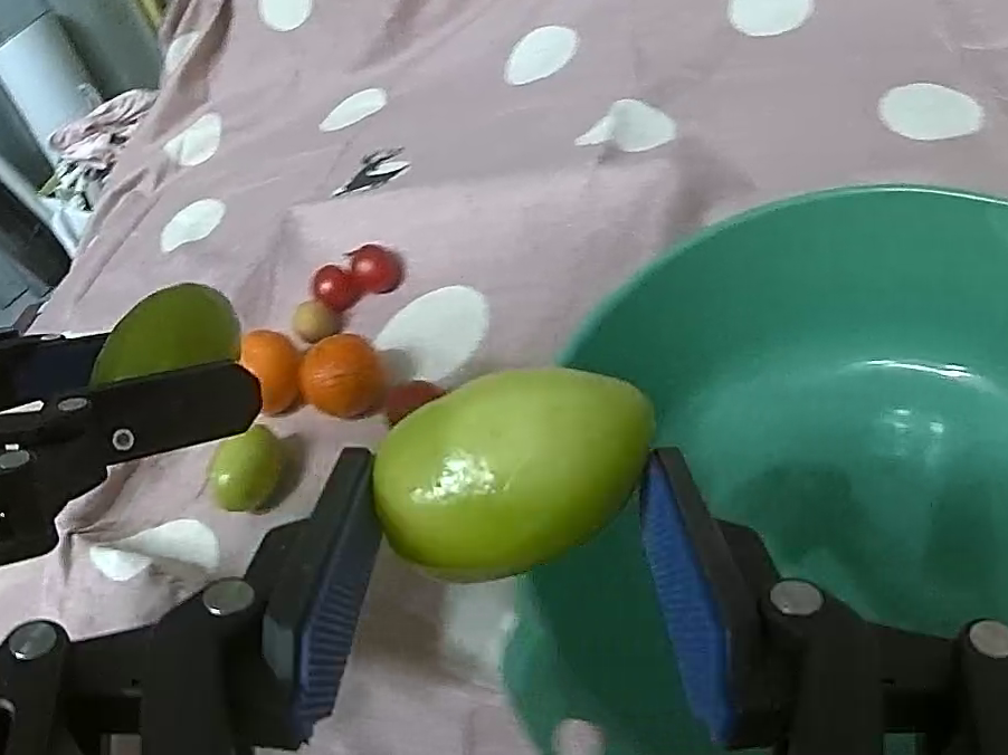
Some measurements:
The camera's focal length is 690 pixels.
Query: The arm sets a ruler down so it separates the green mango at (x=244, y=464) from the white cylinder at (x=39, y=66). Which side of the ruler is the white cylinder at (x=39, y=66) on in the image, right or left?
Options: left | right
Result: left
Query: In image coordinates where x increases rightward, what sign, positive or negative, does the horizontal displacement from the green mango to the green fruit at (x=511, y=469) have?
Options: positive | negative
Result: positive
Query: Does dragging the spotted cloth at (x=659, y=20) rightward take it away from the middle of the image?
Options: yes | no
Result: yes
Query: With a dark bar growing down from the image's top, would the white cylinder at (x=39, y=66) stay uncovered longer than the green mango?
Options: no | yes
Result: no
Query: Which of the green fruit at (x=511, y=469) or the green mango could a straight wire from the camera reach only using the longer length?
Options: the green mango | the green fruit
Result: the green mango
Query: If the white cylinder at (x=39, y=66) should be pushed away from the green fruit at (x=511, y=469), do the fingers go on its left or right side in the camera image?
Options: right | left
Result: right
